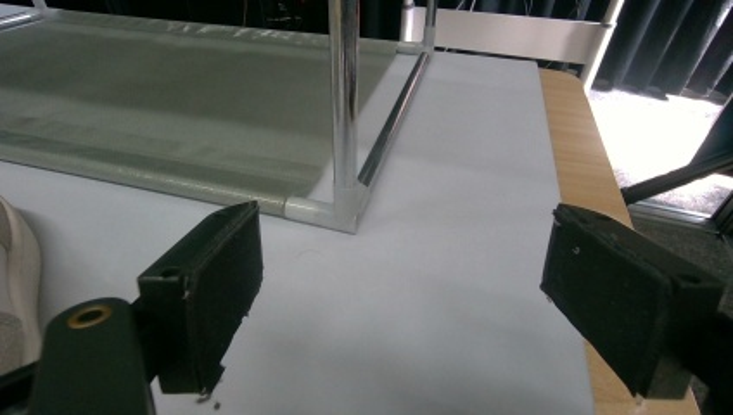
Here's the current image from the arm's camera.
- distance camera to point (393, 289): 15.7 cm
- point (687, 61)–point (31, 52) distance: 215.3 cm
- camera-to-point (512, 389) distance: 12.6 cm
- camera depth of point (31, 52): 36.1 cm
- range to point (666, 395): 6.9 cm
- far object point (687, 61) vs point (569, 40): Point (687, 61)
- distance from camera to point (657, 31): 155.7 cm
